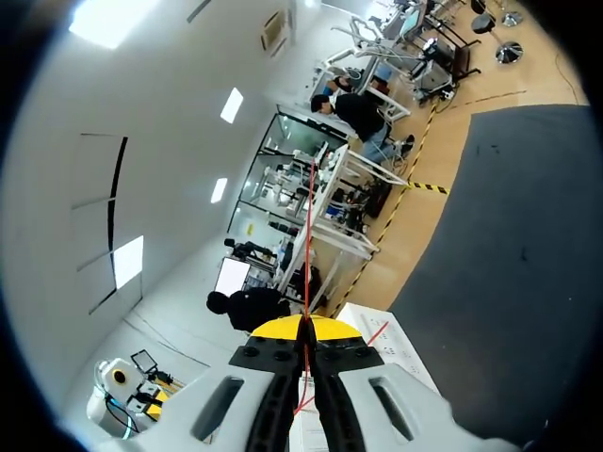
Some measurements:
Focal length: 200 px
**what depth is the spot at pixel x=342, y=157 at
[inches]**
It's about 62.1 in away.

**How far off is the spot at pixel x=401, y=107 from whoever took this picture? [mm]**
Depth: 2045 mm.

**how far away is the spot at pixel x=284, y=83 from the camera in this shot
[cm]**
The camera is 360.7 cm from the spot at pixel x=284, y=83.

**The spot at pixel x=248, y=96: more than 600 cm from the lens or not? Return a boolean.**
False

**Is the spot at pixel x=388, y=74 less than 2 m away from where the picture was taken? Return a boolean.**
False

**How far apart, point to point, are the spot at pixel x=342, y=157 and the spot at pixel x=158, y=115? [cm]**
Roughly 195.9 cm in a straight line.

